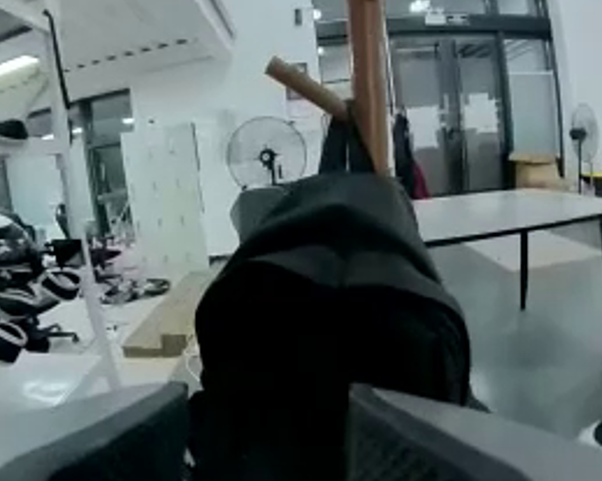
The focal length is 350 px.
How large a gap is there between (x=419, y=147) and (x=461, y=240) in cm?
379.2

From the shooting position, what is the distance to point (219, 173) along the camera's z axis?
13.112 feet

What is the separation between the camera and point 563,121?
13.730 feet

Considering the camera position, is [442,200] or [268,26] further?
[268,26]

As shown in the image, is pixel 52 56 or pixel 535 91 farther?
pixel 535 91

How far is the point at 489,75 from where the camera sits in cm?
424.7

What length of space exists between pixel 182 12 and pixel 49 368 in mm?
3030

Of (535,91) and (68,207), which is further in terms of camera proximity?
(535,91)

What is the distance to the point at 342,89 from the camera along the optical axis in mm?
4307

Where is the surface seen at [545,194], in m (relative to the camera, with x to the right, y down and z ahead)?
(1.192, -0.210, 1.527)

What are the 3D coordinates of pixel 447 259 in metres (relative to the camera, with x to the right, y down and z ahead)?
(1.314, 0.176, 3.051)

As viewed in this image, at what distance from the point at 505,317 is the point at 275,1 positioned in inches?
161.75

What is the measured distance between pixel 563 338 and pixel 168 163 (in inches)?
153.82

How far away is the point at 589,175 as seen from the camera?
153.20 inches

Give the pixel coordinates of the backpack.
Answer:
(310, 328)

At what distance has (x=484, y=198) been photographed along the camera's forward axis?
1.58m

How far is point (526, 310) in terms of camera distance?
197.4cm

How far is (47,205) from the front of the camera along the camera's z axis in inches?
153.92
